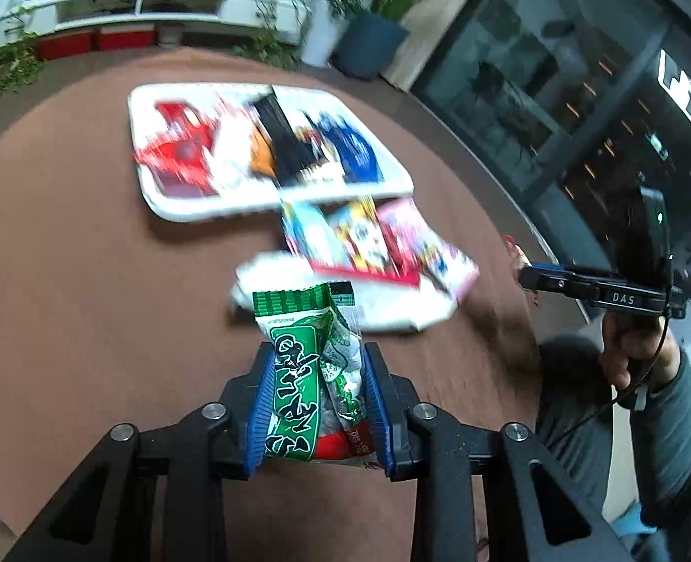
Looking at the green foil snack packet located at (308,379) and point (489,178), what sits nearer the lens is the green foil snack packet located at (308,379).
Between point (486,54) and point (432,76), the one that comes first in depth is point (486,54).
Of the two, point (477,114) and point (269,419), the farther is point (477,114).
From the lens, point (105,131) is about 23 cm away.
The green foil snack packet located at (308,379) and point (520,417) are 27 cm apart.
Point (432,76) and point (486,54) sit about 64 cm from each other.
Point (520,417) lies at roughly 26 cm from the camera.
